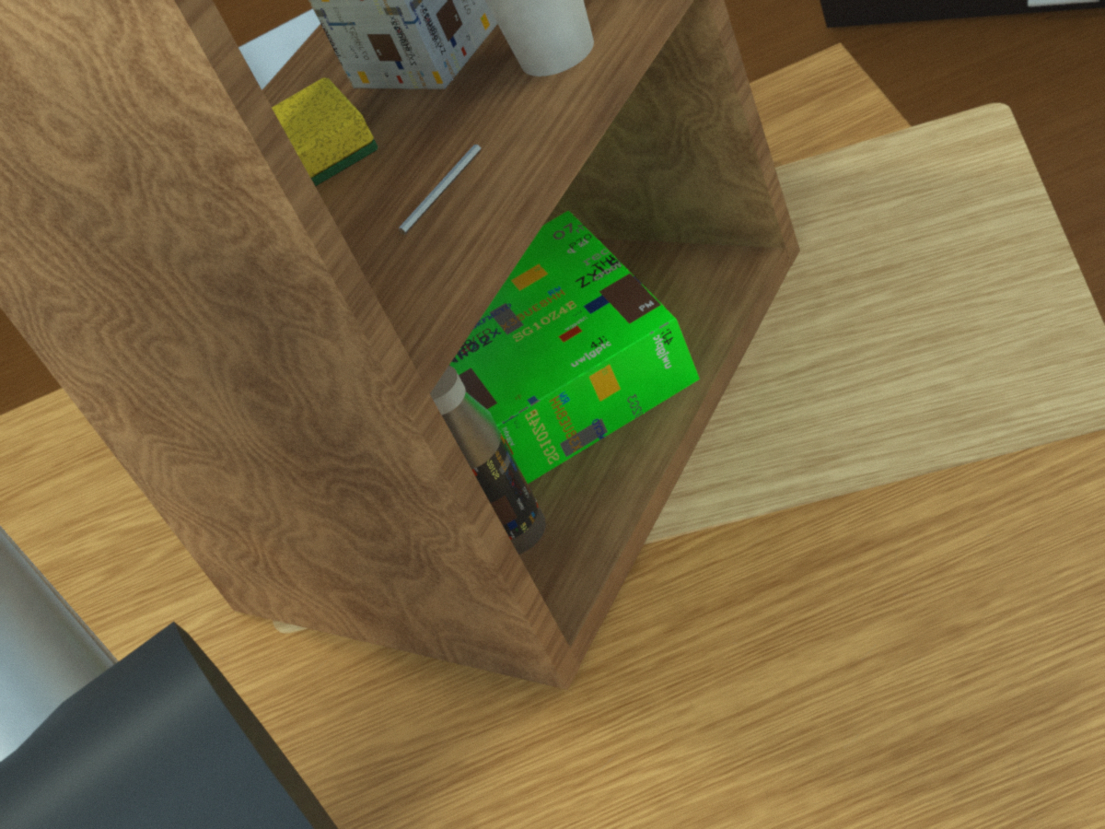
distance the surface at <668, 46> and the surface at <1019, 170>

About 0.283 m.

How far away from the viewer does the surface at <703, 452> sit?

About 1.034 m.

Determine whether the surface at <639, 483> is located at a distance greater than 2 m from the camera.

No.

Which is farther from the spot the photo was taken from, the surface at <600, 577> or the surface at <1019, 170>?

The surface at <1019, 170>.

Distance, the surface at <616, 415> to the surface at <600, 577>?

About 0.129 m.

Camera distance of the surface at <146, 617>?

About 1.111 m.

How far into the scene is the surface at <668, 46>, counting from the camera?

About 1.035 m.

